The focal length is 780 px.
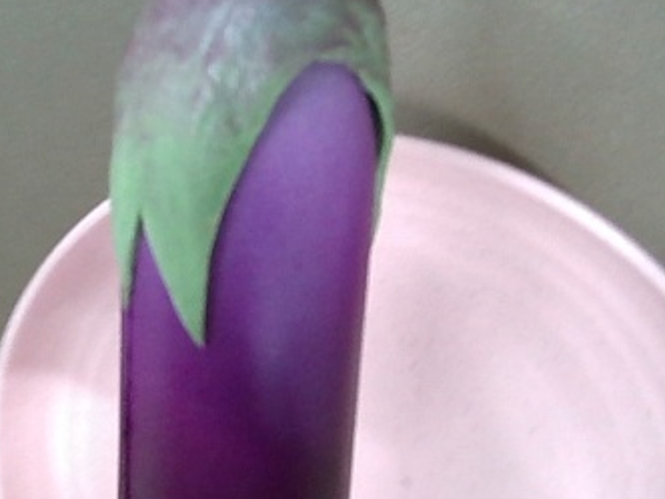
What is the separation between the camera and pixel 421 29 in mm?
188

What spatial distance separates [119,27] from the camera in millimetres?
206

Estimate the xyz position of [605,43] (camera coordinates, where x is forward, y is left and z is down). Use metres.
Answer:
(0.179, -0.059, -0.044)

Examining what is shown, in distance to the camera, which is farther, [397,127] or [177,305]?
[397,127]

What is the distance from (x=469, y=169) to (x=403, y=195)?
19mm

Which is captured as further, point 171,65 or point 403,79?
point 403,79

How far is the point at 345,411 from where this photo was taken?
116 mm

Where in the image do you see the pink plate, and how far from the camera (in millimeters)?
[573,447], 189 millimeters

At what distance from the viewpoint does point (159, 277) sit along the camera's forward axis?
0.104 m

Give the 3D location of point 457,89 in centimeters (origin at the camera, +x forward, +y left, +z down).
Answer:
(18.8, -2.9, -3.7)

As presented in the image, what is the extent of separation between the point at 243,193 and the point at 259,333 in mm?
19

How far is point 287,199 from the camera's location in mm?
100

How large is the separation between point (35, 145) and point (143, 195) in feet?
0.436

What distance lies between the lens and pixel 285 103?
0.324ft

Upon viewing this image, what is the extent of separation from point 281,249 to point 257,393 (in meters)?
0.020

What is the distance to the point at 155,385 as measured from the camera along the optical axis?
0.108 meters

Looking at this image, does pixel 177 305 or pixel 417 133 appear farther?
pixel 417 133

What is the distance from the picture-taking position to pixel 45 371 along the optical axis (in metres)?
0.208

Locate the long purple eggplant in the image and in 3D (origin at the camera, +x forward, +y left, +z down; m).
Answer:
(243,431), at (0.105, 0.012, 0.025)
